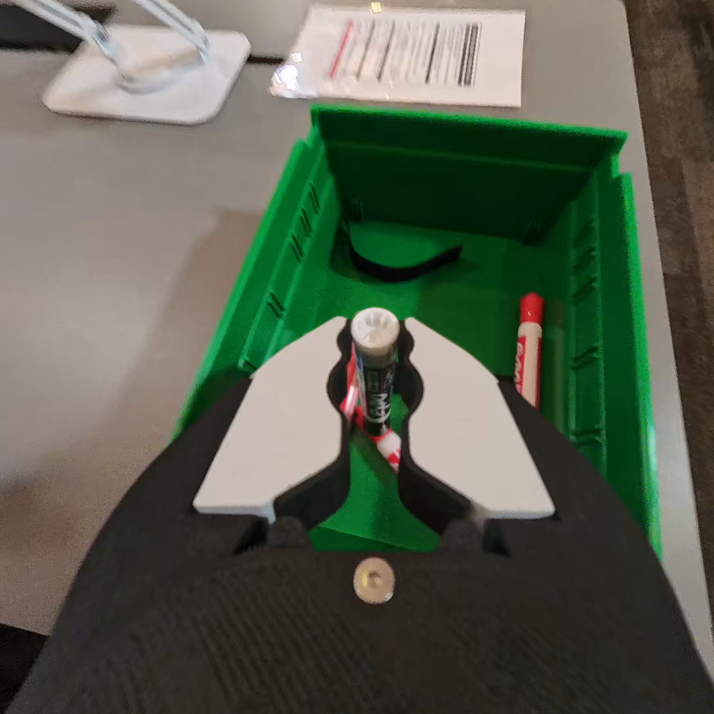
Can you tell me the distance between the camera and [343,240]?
0.319 meters

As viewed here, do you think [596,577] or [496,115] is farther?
[496,115]

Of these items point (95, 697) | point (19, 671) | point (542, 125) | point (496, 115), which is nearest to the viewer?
point (95, 697)

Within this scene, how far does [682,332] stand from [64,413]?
4.440 feet

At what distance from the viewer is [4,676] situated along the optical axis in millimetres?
282

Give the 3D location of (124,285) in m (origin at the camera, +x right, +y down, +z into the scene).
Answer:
(-0.212, -0.067, 0.330)

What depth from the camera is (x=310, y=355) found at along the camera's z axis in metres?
0.106

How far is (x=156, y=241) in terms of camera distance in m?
0.344

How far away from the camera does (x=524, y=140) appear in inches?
8.72

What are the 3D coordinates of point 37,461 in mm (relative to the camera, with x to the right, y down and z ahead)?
(-241, 78, 282)

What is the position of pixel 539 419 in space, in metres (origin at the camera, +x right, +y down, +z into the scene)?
(0.045, 0.015, 0.082)

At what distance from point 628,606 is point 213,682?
0.058 metres

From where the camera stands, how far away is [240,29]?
1.491 ft

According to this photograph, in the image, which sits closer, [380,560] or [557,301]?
[380,560]

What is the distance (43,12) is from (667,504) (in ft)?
2.418

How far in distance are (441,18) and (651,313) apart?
1.484 feet

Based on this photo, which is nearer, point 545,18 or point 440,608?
point 440,608

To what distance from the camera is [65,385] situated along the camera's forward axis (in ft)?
0.990

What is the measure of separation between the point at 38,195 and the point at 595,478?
535 mm

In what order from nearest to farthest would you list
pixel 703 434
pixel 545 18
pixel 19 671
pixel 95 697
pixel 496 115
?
pixel 95 697, pixel 19 671, pixel 496 115, pixel 545 18, pixel 703 434

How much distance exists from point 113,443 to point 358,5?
1.972ft

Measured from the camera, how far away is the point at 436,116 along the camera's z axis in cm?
22.5

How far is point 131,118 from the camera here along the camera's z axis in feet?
1.350
